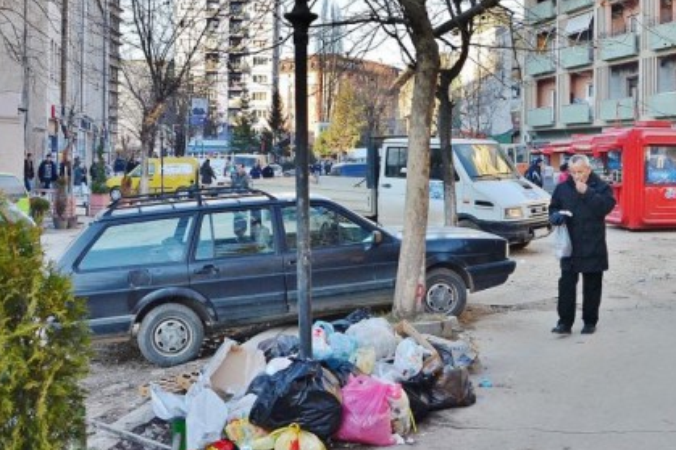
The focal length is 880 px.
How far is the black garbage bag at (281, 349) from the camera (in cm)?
687.9
